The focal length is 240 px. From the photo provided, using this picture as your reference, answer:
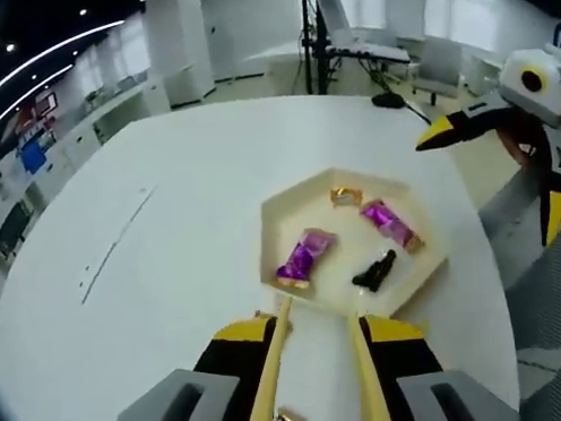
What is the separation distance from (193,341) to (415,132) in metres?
0.549

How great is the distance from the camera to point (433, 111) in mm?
2115

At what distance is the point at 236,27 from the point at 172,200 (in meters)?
4.658

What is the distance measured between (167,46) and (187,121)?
12.331 ft

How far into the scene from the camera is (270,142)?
48.8cm

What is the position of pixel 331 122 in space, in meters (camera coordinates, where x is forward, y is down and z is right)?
(0.520, -0.204, 0.115)

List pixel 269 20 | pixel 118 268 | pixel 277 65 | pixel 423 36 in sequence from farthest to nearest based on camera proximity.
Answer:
pixel 269 20 > pixel 423 36 > pixel 277 65 > pixel 118 268

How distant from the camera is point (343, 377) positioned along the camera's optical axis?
168mm

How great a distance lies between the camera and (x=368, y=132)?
465mm

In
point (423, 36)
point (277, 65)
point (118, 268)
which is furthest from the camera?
point (423, 36)

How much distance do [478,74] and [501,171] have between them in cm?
246.3

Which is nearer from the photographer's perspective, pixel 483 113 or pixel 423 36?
pixel 483 113

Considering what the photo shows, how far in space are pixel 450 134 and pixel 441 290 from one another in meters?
0.168

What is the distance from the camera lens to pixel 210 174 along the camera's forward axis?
0.434m

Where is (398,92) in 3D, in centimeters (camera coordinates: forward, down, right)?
(263.2, -160.7, 151.9)

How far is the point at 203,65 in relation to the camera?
11.576ft

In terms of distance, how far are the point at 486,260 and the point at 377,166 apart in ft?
0.762

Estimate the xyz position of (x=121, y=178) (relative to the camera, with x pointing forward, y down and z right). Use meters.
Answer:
(0.519, -0.084, -0.417)

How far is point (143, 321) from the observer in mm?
236

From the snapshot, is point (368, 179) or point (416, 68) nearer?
point (368, 179)

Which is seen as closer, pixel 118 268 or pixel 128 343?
pixel 128 343

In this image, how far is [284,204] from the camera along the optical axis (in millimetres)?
310

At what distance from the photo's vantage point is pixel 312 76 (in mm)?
1583
